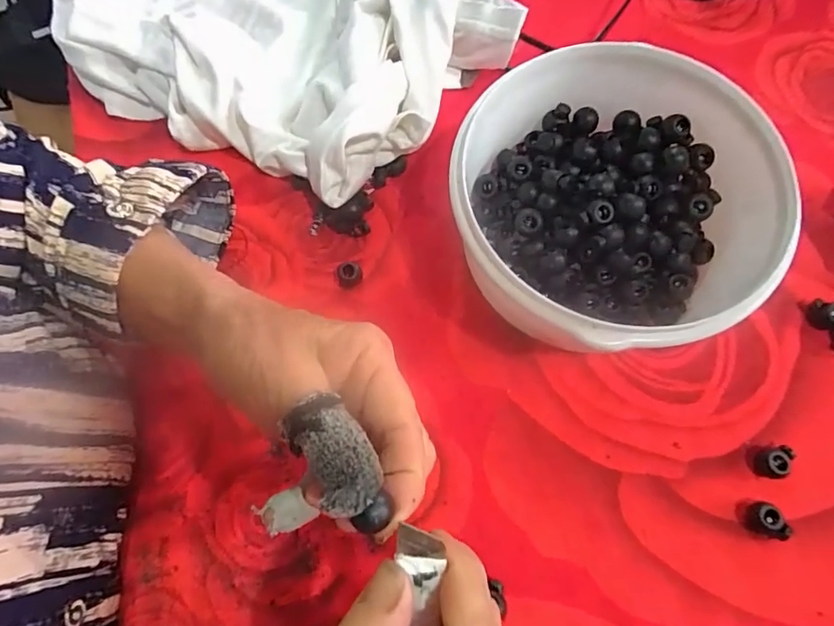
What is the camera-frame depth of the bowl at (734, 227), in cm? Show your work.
Opposite edges: (449, 197), (801, 197)
True size across the view ≈ 19.3 cm
Apparent size = 801 - 449 = 352 px
Focal length ≈ 500 px
Distance from the camera = focal length × true size / apparent size = 500 × 19.3 / 352 = 27.4 cm
